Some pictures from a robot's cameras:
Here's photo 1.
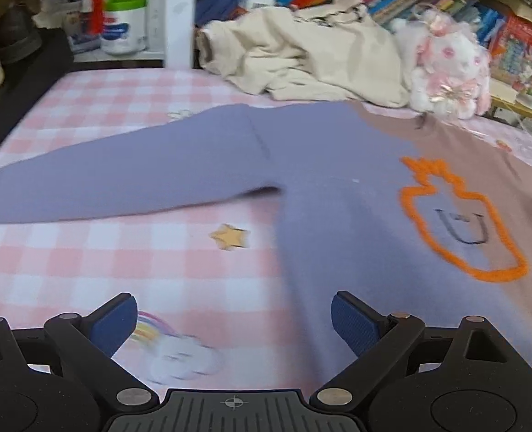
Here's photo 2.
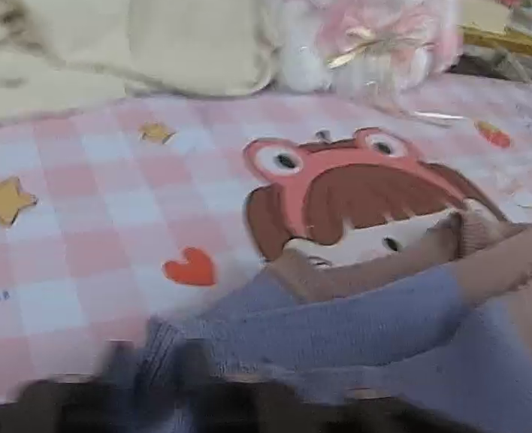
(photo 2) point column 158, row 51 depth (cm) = 35
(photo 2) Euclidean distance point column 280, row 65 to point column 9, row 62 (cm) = 19
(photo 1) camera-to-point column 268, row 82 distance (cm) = 44
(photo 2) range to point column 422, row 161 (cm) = 39
